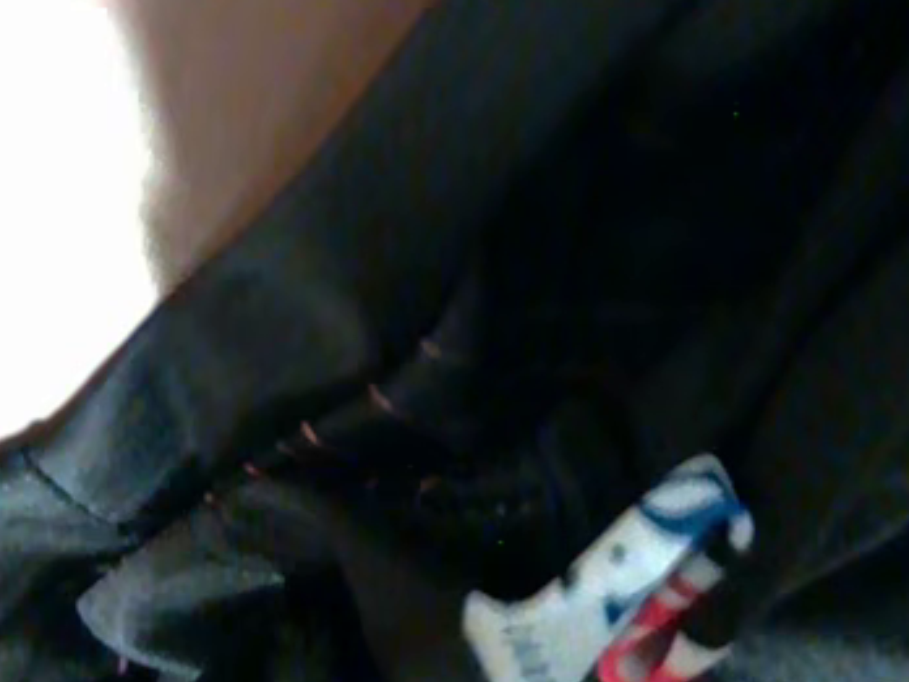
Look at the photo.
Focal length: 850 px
**Question:** In which lateral direction, left or right, does the dark garment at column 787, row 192 sit relative to the gripper?
**Answer:** right

**Question:** In this camera frame, is the dark garment above or below where the gripper is pointing, i.e. should it move up or down?
**Answer:** up

**Question:** how far ahead of the gripper tips is the dark garment along its axis
Give it in centimeters. Number only.
**Answer:** 0.8

